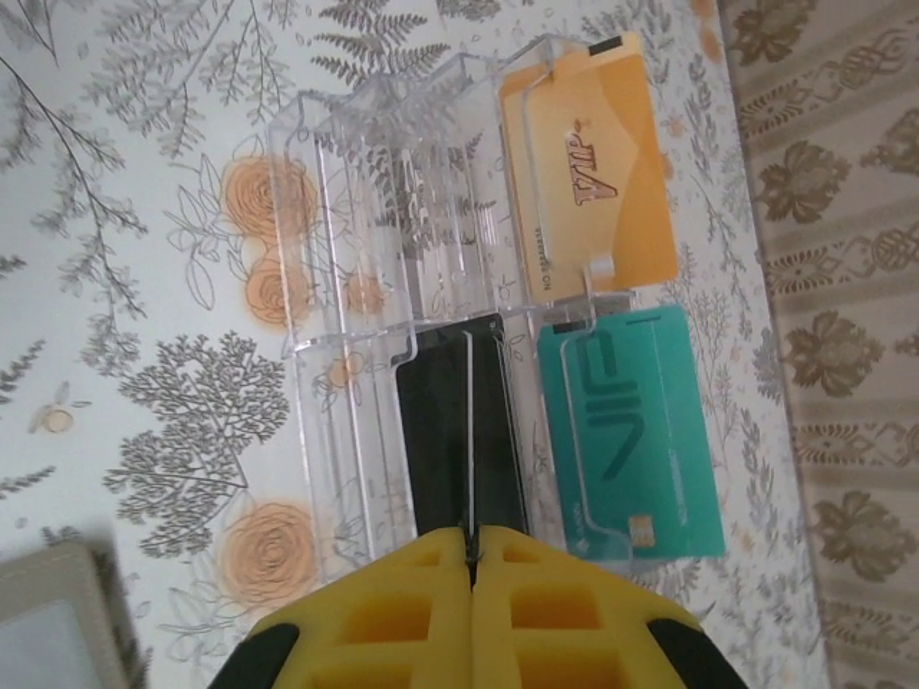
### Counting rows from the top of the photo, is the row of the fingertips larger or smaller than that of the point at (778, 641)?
smaller

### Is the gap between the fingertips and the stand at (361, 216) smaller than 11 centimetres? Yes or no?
no

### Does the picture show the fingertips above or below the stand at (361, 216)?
below

